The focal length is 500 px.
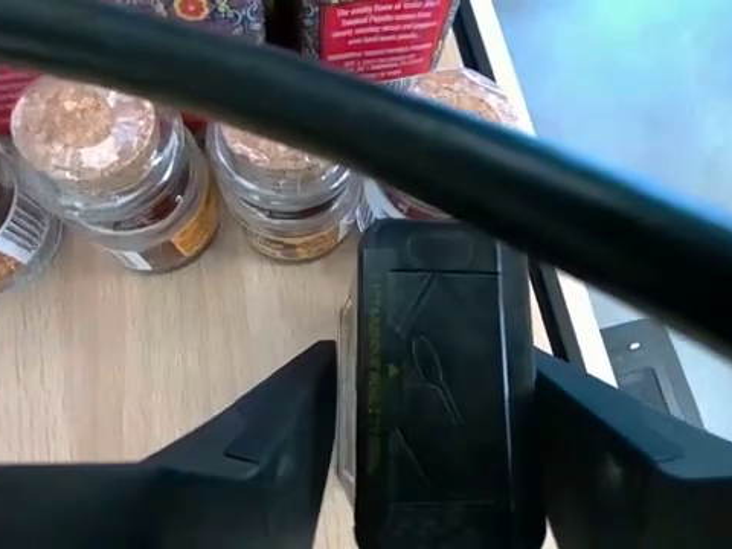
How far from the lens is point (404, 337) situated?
0.079m

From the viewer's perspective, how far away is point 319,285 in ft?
0.557

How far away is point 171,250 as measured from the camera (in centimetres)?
14.9

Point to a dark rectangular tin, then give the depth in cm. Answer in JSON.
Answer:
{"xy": [444, 307], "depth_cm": 8.0}

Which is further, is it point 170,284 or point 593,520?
point 170,284

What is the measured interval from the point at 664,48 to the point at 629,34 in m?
0.099

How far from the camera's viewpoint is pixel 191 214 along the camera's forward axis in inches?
5.60

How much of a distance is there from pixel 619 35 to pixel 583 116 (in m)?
0.268

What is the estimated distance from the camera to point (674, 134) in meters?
1.177

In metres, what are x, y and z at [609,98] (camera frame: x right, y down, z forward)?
(0.591, -0.427, 1.175)

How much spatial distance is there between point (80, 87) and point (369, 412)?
0.099 metres

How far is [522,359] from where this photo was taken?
0.080m

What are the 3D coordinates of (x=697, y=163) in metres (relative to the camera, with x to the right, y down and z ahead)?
(0.806, -0.268, 1.167)

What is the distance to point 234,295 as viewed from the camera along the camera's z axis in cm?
16.6

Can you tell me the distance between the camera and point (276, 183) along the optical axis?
0.387ft

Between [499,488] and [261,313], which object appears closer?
[499,488]

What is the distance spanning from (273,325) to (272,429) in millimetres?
100

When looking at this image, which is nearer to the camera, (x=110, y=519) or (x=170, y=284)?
(x=110, y=519)
